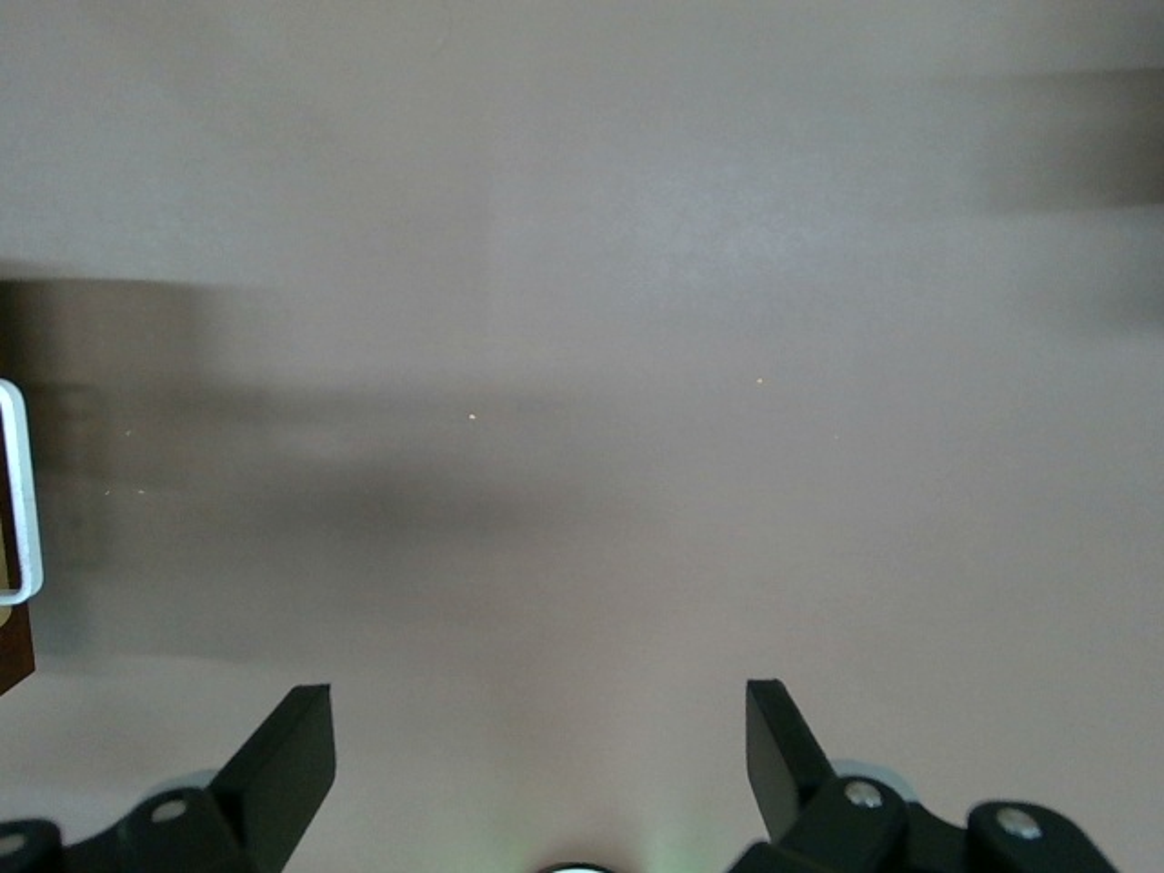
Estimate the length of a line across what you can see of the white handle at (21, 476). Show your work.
Actual size ≈ 16.6 cm
Endpoints: (21, 395), (21, 602)
Apparent size = 602 - 395 = 207 px
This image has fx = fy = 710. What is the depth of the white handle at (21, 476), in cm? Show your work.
Depth = focal length * actual size / apparent size = 710 * 16.6 / 207 = 56.9 cm
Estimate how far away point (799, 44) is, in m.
0.533
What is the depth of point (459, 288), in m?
0.583
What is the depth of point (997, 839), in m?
0.093
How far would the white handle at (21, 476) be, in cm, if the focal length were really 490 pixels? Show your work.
Depth = focal length * actual size / apparent size = 490 * 16.6 / 207 = 39.3 cm
